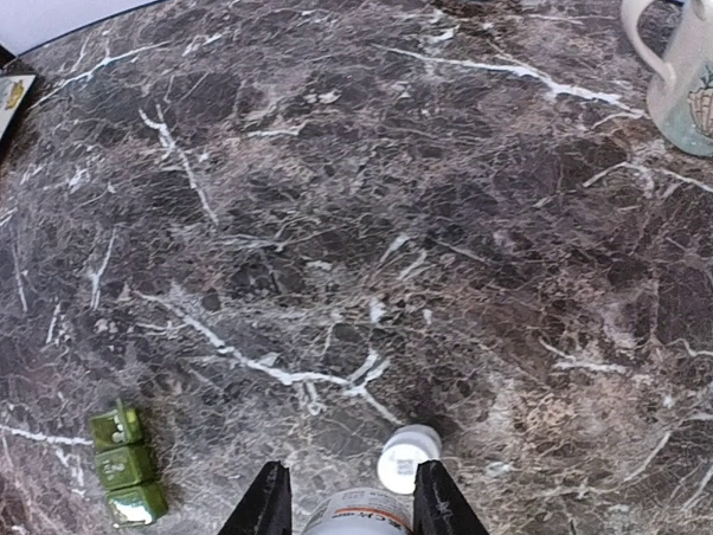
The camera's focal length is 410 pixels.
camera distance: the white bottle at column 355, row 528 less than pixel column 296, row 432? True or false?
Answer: true
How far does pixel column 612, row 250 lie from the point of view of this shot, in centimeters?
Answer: 22.2 cm.
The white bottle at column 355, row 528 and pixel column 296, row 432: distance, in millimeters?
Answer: It's about 183 mm.
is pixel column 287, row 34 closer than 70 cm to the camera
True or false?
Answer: true
